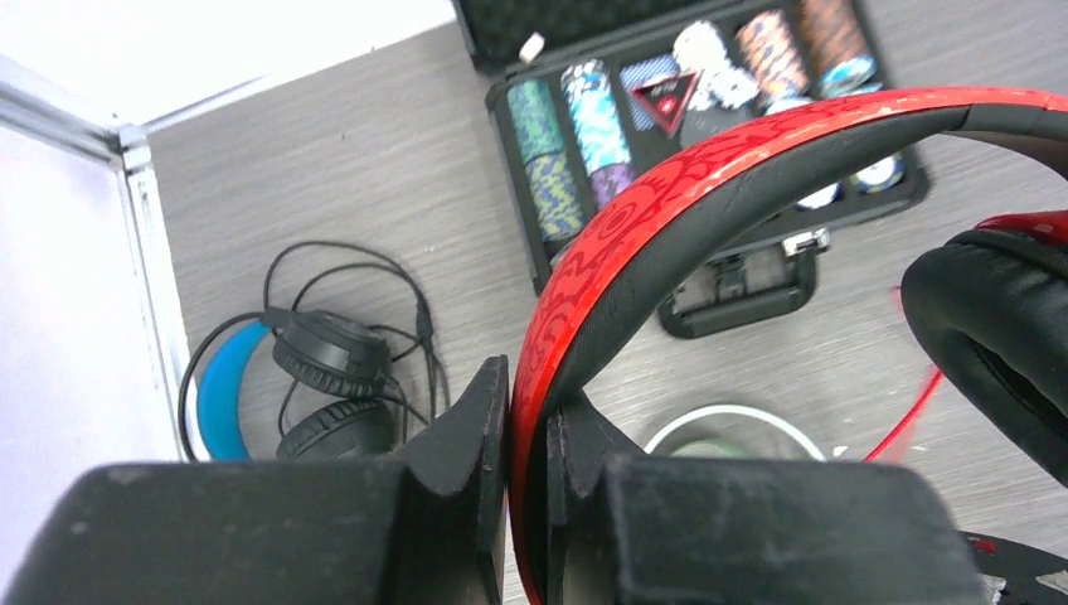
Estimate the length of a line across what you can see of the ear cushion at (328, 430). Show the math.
Real size ≈ 8.7 cm
Endpoints: (285, 435), (393, 423)
Apparent size = √((393 - 285)² + (435 - 423)²) = 109 px
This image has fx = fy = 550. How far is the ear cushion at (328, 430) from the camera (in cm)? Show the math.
Depth = focal length × real size / apparent size = 550 × 8.7 / 109 = 43.9 cm
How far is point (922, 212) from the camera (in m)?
0.480
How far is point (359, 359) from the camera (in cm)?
45.7
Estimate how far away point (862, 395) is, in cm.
47.3
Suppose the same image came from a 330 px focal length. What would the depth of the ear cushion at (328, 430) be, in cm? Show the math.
Depth = focal length × real size / apparent size = 330 × 8.7 / 109 = 26.3 cm
